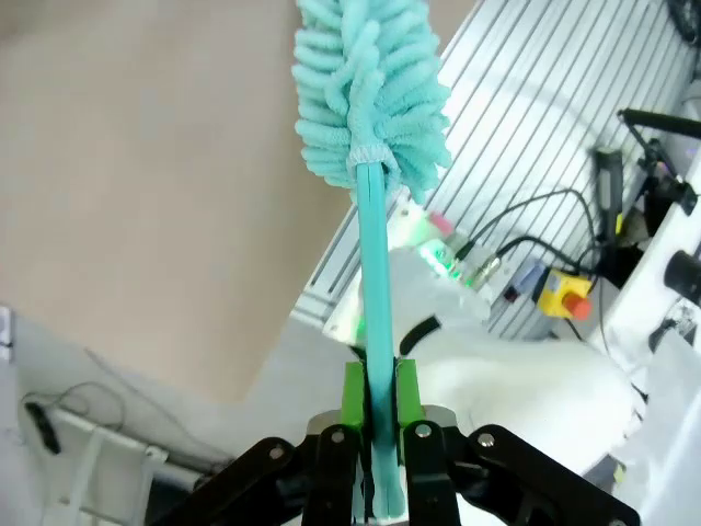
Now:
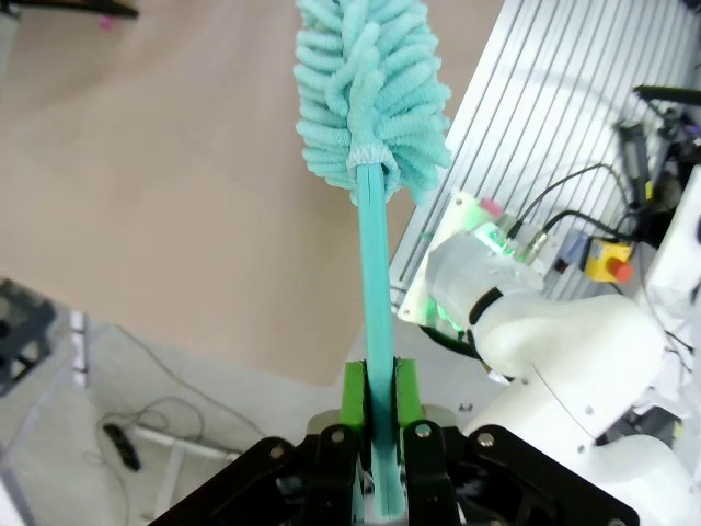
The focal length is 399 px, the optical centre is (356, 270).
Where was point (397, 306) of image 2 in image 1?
[323, 320]
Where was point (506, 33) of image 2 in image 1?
[482, 34]
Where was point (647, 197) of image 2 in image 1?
[617, 231]
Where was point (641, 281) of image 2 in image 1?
[599, 320]
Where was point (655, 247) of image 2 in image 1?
[617, 284]
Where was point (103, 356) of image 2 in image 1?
[29, 333]
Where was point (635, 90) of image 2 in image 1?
[619, 113]
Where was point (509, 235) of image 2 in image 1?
[458, 255]
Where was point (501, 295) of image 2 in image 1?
[439, 325]
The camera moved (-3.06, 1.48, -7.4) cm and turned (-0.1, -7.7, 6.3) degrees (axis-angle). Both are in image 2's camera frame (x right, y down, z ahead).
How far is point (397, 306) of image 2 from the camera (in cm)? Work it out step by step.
Same point in image 1: (323, 320)
Lens distortion: small
Corrected for the turn = (323, 320) rotated by (0.1, 7.7, -6.3) degrees = (382, 320)
Shift in x = 382 - 397 = -15 px
Pixels from centre = 382 - 356 = 26 px
Depth = (focal length · move right - pixels from centre · move ahead) / shift = (399 · (-3.06) - 26 · (-7.4)) / (-15) = (-1220.94 - (-192.4)) / (-15) = -1028.54 / (-15) = 68.6 cm
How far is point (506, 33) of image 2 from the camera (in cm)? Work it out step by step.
Same point in image 1: (482, 34)
Lens distortion: too large to triangulate
Estimated depth ≈ 52.1 cm
